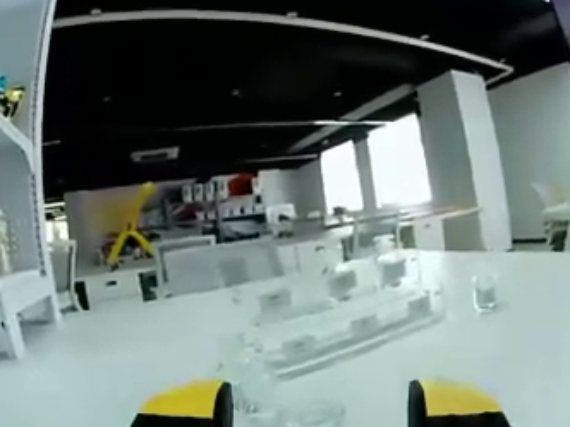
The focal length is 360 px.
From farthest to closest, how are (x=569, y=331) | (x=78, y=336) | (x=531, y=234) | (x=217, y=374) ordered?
(x=531, y=234) > (x=78, y=336) > (x=217, y=374) > (x=569, y=331)

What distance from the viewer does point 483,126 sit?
13.981 ft

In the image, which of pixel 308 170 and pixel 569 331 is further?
pixel 308 170

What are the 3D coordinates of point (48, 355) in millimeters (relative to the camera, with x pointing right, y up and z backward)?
(-514, -303, -617)

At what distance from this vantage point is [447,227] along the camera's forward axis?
4262 millimetres

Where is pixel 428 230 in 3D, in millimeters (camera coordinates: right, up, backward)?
(1394, -172, -3351)

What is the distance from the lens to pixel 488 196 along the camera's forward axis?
415.8cm

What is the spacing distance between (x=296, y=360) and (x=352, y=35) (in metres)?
3.707

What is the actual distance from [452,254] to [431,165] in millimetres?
3961

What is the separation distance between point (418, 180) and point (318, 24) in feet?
9.763

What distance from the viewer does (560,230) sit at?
2.151 meters

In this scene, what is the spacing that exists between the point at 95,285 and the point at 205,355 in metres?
2.046

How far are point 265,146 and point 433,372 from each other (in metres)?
5.889

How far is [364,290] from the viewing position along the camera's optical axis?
0.584 m

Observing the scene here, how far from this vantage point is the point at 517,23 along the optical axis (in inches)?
122.77

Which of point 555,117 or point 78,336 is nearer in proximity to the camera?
point 78,336

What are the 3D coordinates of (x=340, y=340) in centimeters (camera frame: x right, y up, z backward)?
(7.9, -18.5, -50.1)

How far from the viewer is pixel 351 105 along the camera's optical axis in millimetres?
5423

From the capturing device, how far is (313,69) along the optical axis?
4.153 metres

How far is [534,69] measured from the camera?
4.154m

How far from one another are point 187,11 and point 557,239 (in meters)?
3.427

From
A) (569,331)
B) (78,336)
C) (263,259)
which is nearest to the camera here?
(569,331)

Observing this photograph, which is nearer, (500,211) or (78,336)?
(78,336)
